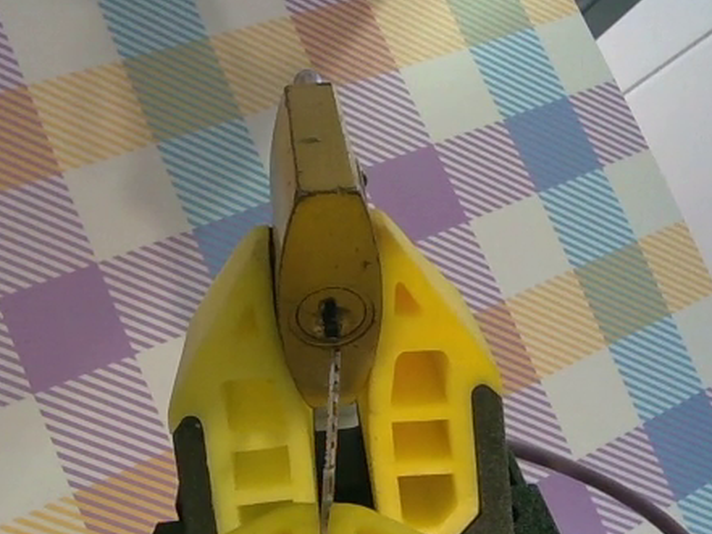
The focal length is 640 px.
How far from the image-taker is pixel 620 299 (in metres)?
0.69

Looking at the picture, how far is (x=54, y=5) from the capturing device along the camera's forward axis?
22.98 inches

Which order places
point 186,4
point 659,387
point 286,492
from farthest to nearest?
1. point 659,387
2. point 186,4
3. point 286,492

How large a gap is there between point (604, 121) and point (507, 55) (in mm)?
132

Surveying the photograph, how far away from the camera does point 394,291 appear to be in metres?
0.11

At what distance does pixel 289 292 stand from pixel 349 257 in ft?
0.04

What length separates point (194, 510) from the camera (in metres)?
0.12

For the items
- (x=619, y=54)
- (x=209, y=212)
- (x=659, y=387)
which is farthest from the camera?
(x=619, y=54)

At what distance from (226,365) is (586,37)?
0.75m

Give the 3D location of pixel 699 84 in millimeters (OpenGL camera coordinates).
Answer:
(868, 460, -1673)

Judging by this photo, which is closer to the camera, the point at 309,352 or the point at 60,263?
the point at 309,352

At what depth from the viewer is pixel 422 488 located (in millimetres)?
122

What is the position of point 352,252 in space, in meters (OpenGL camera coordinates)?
(-0.001, 0.002, -0.099)

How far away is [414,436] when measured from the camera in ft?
0.39

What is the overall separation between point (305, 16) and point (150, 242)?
28.4 cm

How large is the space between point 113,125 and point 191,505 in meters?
0.53

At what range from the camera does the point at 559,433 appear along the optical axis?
635mm

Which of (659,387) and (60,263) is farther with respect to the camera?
(659,387)

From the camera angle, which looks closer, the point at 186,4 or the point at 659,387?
the point at 186,4

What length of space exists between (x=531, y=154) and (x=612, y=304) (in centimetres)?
18.1

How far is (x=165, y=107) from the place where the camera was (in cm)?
59.4

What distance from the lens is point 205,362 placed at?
11.4 centimetres

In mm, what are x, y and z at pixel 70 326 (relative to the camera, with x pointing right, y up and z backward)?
(-245, -51, -527)
